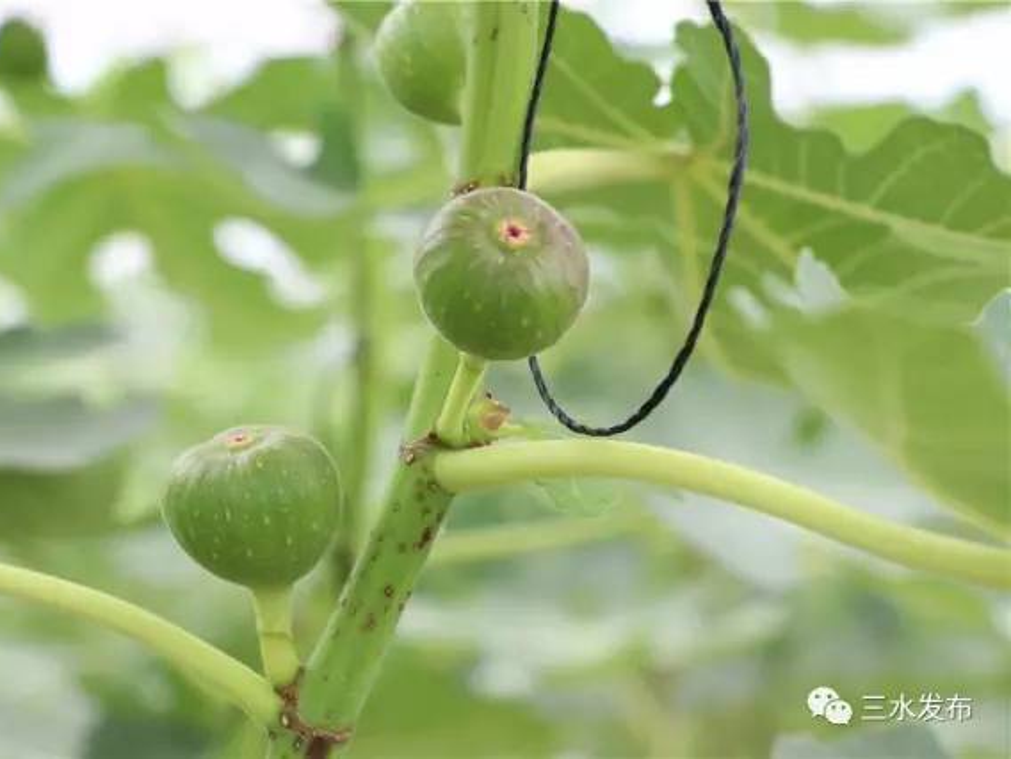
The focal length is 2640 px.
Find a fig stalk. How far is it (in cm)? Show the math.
Location: (276, 633)
Edges: (269, 587), (283, 686)
Size in pixels = √((283 - 269)² + (686 - 587)²) = 100 px
Actual size ≈ 2.0 cm
Depth = focal length · actual size / size in pixels = 2640 · 2.0 / 100 = 52.8 cm
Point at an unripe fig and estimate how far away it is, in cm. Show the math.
Location: (255, 505)
Edges: (162, 505), (337, 505)
Size in pixels = 337 - 162 = 175 px
Actual size ≈ 3.5 cm
Depth = focal length · actual size / size in pixels = 2640 · 3.5 / 175 = 52.8 cm
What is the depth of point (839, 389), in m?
0.529
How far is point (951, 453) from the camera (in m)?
0.536
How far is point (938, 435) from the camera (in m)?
0.533
